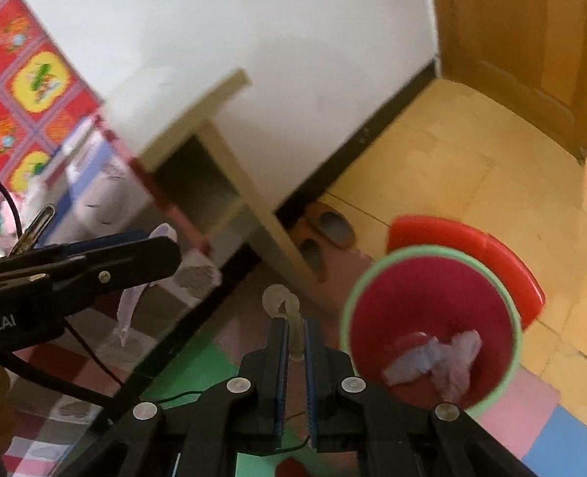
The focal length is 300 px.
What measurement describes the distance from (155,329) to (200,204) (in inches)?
7.12

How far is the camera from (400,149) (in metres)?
1.099

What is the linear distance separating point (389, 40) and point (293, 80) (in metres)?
0.514

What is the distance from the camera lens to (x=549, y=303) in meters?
0.627

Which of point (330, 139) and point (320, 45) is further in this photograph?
point (330, 139)

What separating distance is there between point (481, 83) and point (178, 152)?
1360mm

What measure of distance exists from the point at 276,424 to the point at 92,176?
0.308m

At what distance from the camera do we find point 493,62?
3.044 ft

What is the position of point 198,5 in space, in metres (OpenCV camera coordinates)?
(-0.209, -0.512, 0.489)

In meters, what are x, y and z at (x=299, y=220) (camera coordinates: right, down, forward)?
(0.021, -0.064, 1.072)

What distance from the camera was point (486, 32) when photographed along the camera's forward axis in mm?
838

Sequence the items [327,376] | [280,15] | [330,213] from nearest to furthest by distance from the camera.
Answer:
[327,376], [280,15], [330,213]

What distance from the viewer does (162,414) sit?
61 mm

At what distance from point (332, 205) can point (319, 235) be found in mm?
137

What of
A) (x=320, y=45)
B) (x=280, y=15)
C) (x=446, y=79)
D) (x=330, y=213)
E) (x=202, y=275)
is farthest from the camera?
(x=446, y=79)

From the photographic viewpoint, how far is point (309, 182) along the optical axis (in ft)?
3.395

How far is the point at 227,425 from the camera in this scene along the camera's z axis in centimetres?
6.0

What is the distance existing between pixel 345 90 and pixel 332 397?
103.9 cm

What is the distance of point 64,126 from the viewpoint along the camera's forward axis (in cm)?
43.8

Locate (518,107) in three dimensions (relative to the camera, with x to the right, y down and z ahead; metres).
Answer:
(0.982, -0.591, 0.960)

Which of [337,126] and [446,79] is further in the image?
[446,79]

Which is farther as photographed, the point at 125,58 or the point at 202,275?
the point at 125,58

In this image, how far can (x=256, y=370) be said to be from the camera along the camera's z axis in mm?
85
